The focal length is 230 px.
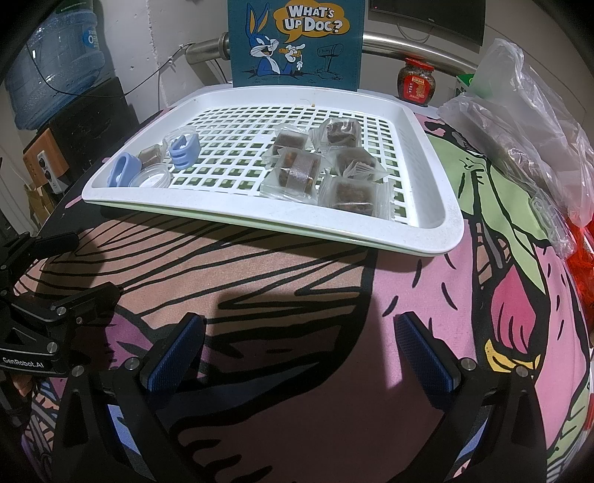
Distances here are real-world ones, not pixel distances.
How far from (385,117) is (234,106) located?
0.215 meters

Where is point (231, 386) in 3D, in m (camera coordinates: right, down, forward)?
(-0.033, 0.067, 0.093)

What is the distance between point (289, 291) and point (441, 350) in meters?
0.084

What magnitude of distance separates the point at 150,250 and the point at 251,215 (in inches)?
3.72

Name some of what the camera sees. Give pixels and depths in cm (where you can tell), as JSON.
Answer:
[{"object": "printed mat", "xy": [297, 297], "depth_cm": 12.3}, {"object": "clear bag", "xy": [531, 123]}]

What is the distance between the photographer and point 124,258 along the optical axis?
13.9 cm

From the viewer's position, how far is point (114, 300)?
11.6cm

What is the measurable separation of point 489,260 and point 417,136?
0.126 m

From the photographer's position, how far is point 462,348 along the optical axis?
9.7 centimetres

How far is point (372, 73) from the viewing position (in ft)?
1.309

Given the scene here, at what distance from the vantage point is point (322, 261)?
0.449 ft

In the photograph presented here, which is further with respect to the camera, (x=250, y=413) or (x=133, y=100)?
(x=133, y=100)

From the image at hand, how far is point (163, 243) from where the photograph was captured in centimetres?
14.7

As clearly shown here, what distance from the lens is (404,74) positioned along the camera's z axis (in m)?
0.331

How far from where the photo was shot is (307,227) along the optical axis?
10.5 centimetres

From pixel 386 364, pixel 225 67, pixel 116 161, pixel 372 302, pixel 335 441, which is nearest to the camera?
pixel 335 441

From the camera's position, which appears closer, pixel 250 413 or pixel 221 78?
pixel 250 413

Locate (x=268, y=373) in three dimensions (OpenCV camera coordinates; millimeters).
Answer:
(-15, 60, 98)
